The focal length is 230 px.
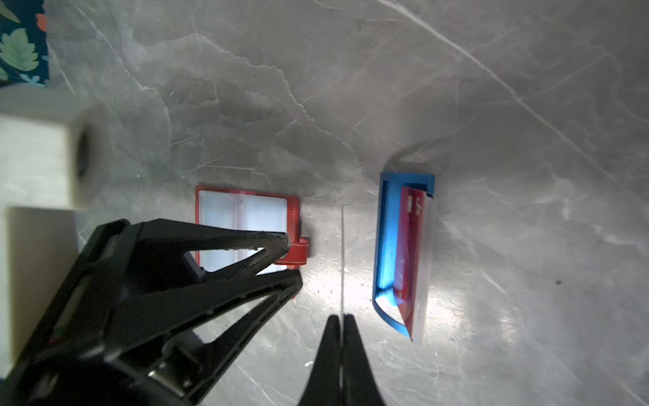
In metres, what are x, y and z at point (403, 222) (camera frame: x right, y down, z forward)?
(0.054, 0.018, 0.179)

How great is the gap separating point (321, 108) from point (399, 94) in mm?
74

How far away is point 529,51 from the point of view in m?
0.159

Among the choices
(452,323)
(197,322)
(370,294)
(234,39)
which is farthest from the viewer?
(234,39)

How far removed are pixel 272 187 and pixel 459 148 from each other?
0.609 ft

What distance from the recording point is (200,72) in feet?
0.940

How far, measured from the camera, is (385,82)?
0.652 ft

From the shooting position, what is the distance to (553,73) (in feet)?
0.509

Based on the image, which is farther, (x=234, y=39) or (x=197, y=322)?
(x=234, y=39)

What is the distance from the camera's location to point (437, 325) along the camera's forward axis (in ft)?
0.641

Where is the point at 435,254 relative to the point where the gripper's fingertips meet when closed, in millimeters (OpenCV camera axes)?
(85, -6, 97)

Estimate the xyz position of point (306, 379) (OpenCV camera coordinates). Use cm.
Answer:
(-3.2, 19.1, 25.8)

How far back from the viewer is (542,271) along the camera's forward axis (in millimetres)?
164

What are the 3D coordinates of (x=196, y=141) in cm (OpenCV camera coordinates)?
(-18.0, -6.9, 29.8)

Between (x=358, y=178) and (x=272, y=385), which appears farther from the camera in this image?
(x=272, y=385)

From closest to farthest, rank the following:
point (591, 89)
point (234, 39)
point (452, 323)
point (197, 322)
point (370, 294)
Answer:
point (197, 322)
point (591, 89)
point (452, 323)
point (370, 294)
point (234, 39)

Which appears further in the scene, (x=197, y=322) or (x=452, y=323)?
(x=452, y=323)

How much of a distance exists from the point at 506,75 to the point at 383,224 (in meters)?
0.137

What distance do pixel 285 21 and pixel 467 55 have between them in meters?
0.177

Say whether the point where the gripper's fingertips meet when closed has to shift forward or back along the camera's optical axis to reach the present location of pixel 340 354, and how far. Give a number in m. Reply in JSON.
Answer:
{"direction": "back", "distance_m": 0.023}

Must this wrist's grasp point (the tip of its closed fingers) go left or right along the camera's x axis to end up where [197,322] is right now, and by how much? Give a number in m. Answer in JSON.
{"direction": "left", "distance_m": 0.067}

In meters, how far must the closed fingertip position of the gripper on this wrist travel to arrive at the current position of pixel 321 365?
0.028

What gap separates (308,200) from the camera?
0.779 ft

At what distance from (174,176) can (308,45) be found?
0.819ft

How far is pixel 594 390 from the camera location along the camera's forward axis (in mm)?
157

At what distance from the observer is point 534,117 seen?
16.1cm

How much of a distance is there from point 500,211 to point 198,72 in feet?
1.169
